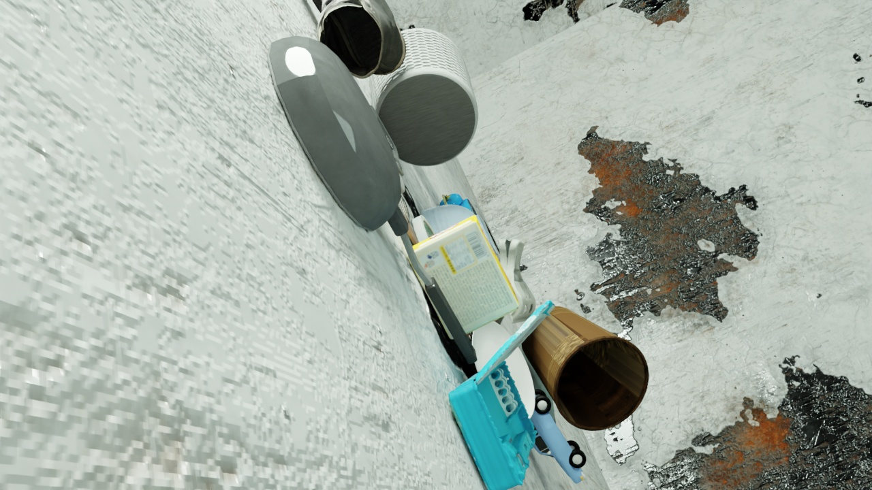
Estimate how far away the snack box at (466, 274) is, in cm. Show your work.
Opposite edges: (443, 230), (490, 322)
Real size ≈ 11.2 cm
Size in pixels = √((490 − 443)² + (322 − 230)²) = 103 px
Focal length ≈ 630 px
Depth = focal length × real size ÷ size in pixels = 630 × 11.2 ÷ 103 = 68.5 cm
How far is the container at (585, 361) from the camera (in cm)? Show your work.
Opposite edges: (535, 328), (632, 414)
Real size ≈ 18.3 cm
Size in pixels = √((632 − 535)² + (414 − 328)²) = 130 px
Depth = focal length × real size ÷ size in pixels = 630 × 18.3 ÷ 130 = 88.7 cm
